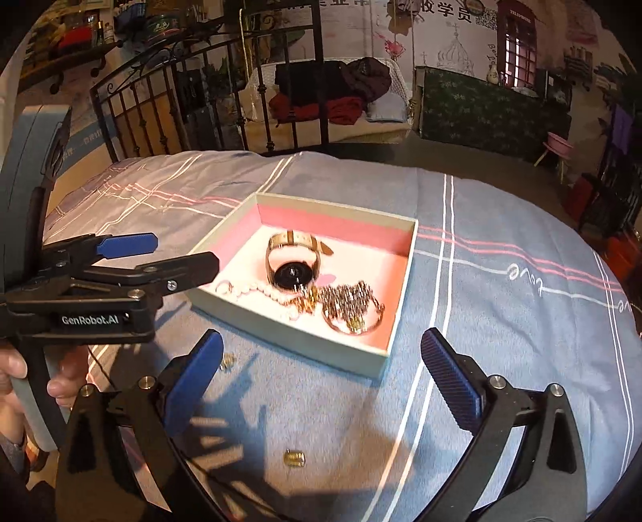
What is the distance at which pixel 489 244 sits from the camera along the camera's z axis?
265 millimetres

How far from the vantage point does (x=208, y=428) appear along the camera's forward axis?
143 mm

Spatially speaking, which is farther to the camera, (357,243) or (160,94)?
(160,94)

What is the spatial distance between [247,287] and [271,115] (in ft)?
4.70

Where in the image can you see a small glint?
[227, 361]

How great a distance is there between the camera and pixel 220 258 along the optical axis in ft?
0.86

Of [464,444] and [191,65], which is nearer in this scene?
[464,444]

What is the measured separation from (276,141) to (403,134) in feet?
2.50

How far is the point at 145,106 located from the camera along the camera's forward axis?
810 millimetres

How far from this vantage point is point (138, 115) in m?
0.84

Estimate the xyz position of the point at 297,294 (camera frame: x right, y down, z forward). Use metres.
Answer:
(-0.023, 0.034, 0.239)

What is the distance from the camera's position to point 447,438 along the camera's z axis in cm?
12.6

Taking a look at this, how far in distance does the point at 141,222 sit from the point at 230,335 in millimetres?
353

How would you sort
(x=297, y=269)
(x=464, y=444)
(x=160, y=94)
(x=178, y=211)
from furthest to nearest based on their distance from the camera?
(x=160, y=94)
(x=178, y=211)
(x=297, y=269)
(x=464, y=444)

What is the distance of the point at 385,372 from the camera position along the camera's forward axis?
0.578ft

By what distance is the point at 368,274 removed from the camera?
0.25 m

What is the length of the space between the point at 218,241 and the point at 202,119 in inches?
62.62

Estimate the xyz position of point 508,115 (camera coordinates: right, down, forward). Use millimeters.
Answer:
(1867, -1425, 1581)
